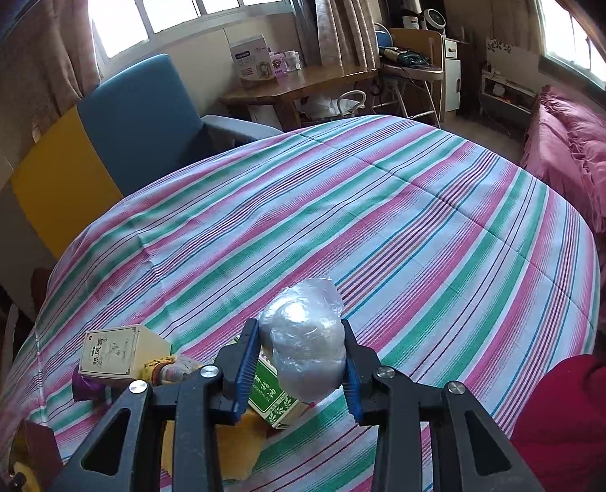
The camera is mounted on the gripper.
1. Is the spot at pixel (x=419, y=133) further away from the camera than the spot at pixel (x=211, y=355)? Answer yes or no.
yes
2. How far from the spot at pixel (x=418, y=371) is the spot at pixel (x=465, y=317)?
~0.064 meters
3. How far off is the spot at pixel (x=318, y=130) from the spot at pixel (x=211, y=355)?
~0.422 meters
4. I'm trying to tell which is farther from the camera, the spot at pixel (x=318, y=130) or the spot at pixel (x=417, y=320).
the spot at pixel (x=318, y=130)
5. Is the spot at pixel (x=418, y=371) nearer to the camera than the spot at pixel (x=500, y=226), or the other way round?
the spot at pixel (x=418, y=371)
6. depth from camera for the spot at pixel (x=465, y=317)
~0.165 meters
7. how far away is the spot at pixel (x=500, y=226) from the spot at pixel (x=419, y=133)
~0.250 meters
